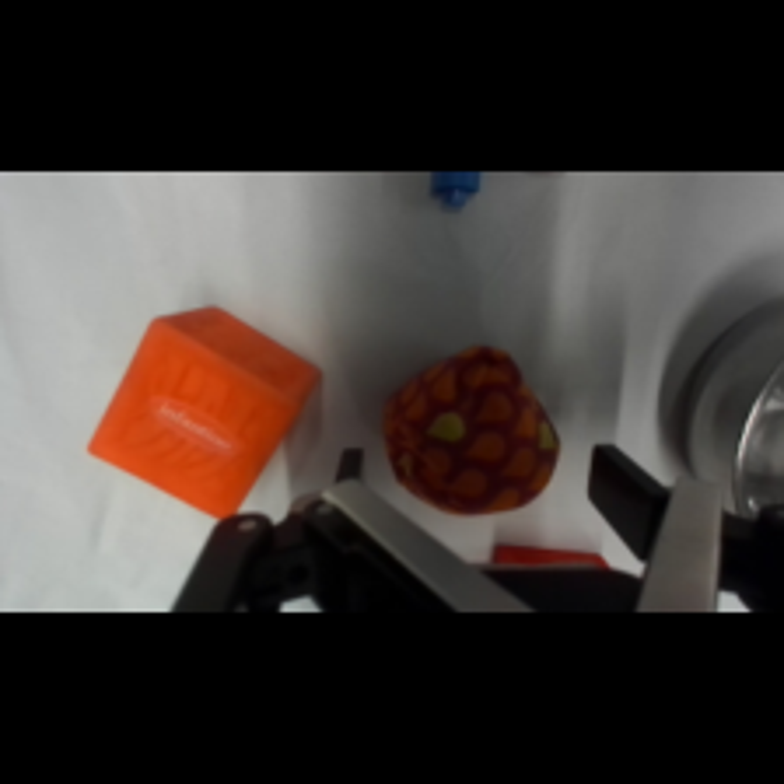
Question: Is the orange cube at (201, 407)'s pixel x-coordinate greater than half the image width?
Answer: no

Question: If the ball tows the orange cube at (201, 407) behind it, which way is the pair heading in the image, left or right?
Answer: right

